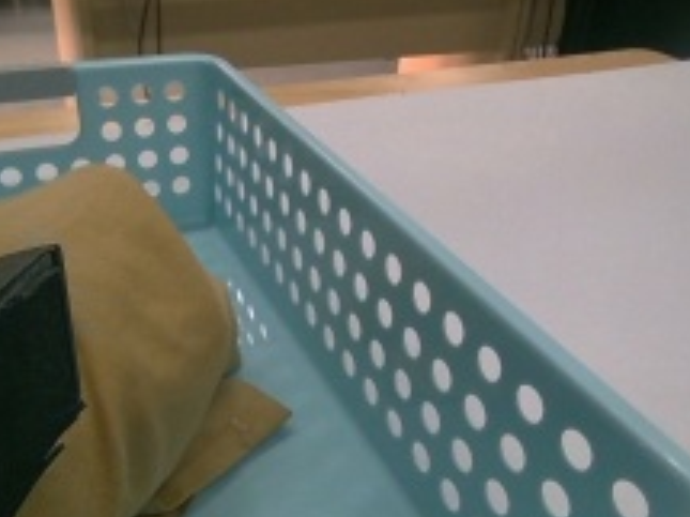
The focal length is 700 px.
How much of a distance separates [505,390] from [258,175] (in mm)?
154

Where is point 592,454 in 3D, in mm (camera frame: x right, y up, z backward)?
(52, -41, -146)

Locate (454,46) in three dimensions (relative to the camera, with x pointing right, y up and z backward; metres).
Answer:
(0.313, 0.609, -1.999)

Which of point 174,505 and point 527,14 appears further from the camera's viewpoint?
point 527,14

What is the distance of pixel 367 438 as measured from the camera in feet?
0.764

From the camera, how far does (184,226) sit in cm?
34.8

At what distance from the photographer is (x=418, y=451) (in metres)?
0.206

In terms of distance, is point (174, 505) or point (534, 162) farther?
point (534, 162)

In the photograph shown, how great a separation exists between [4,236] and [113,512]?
0.072m

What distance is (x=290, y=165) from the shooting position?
0.854 ft

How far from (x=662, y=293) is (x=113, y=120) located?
0.271 metres

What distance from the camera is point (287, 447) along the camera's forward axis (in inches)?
9.13

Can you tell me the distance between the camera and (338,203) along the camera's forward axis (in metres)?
0.228

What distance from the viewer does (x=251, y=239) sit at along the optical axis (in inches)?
11.99

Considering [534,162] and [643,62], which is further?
[643,62]

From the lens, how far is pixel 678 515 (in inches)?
5.05

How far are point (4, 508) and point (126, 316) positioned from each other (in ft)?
0.324

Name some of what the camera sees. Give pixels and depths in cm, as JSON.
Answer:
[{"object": "cloth", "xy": [129, 290], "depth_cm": 17.5}, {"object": "white counter", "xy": [624, 191], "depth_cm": 43.1}, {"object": "basket", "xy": [563, 451], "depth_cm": 15.3}]
